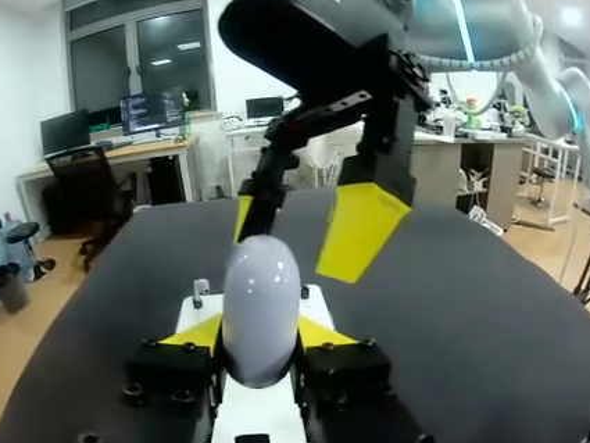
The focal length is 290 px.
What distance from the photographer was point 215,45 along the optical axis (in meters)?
2.292

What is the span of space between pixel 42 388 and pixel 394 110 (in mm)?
363

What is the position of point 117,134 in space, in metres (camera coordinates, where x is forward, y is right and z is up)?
(2.356, -1.701, 0.843)

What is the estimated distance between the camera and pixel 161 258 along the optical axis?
0.418m

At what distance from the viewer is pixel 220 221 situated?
0.543 metres

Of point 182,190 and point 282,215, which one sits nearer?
point 282,215

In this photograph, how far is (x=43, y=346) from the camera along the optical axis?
22.2 cm

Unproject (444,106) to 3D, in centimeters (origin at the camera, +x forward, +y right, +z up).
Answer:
(223.8, 138.0, 99.7)

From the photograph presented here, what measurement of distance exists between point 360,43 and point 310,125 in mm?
71

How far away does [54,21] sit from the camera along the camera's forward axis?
68.08 inches

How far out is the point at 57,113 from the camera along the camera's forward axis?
2.143 meters

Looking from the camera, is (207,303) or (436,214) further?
(436,214)

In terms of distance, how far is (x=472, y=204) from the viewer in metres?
1.770

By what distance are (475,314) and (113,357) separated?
0.388m

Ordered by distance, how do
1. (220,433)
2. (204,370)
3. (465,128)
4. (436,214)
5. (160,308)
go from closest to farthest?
1. (204,370)
2. (220,433)
3. (160,308)
4. (436,214)
5. (465,128)

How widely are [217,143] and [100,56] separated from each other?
5.410 ft

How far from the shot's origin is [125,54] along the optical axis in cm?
222.8
